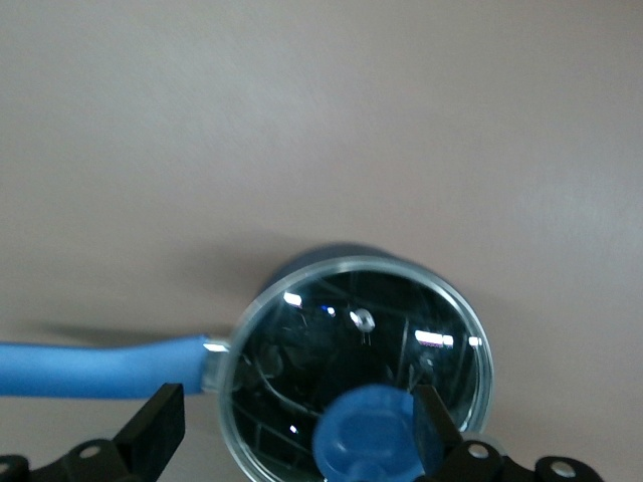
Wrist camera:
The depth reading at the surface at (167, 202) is 29 centimetres.
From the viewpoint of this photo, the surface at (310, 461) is 24 centimetres away.
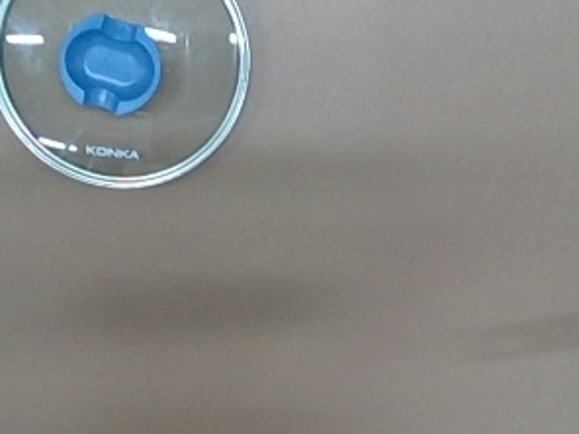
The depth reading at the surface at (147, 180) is 52 centimetres.
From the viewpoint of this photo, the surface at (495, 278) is 57 centimetres away.
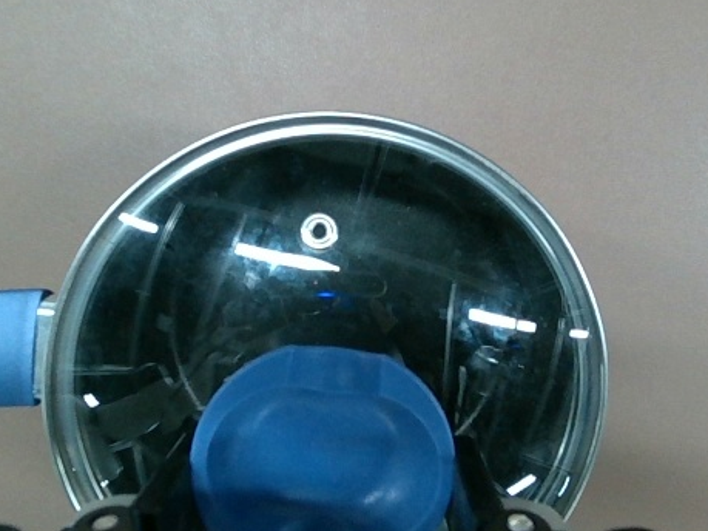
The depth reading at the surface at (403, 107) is 26 centimetres.
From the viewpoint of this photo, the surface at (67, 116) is 25 centimetres away.
